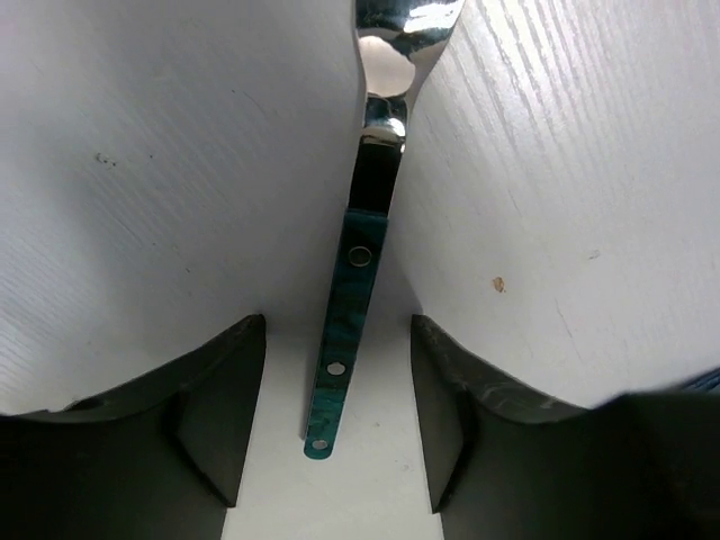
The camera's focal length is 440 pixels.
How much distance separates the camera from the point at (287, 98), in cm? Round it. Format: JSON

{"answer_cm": 11}

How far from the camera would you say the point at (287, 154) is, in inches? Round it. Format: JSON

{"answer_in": 5}

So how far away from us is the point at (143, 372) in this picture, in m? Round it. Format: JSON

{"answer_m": 0.17}

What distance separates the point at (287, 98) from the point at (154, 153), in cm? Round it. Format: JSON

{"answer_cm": 4}

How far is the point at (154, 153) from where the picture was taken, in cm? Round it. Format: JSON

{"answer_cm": 12}

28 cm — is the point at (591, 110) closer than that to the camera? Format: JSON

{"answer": true}

